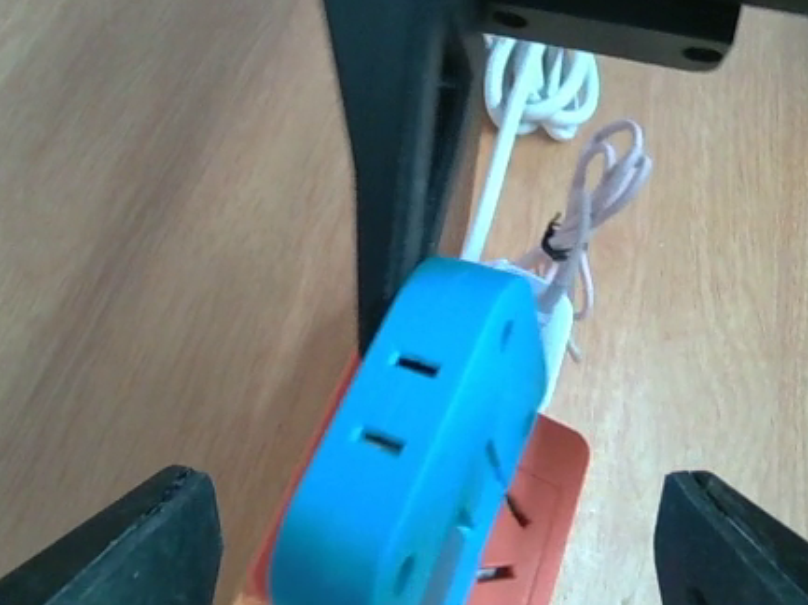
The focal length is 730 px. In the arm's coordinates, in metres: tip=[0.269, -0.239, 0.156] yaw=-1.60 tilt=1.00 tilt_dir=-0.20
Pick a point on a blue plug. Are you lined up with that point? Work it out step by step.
Blue plug: at (400, 492)
Spot straight below the gripper: (432, 515)
Offset right in the picture ≈ -0.005 m
Offset up in the picture ≈ 0.003 m
Picture right, in the arm's axes = (cos(yaw), sin(yaw)) = (cos(-1.60), sin(-1.60)) = (-0.029, -1.000)
Picture up, in the arm's axes = (-sin(yaw), cos(yaw)) = (1.000, -0.029)
Move = offset right × picture right + offset up × picture up = -0.005 × (-0.029, -1.000) + 0.003 × (1.000, -0.029) = (0.003, 0.005) m
New position = tip + move = (0.269, -0.239) + (0.003, 0.005) = (0.272, -0.234) m
Distance to move = √(0.003² + 0.005²) = 0.006 m
Lined up (within 0.02 m)? 0.006 < 0.02, so yes
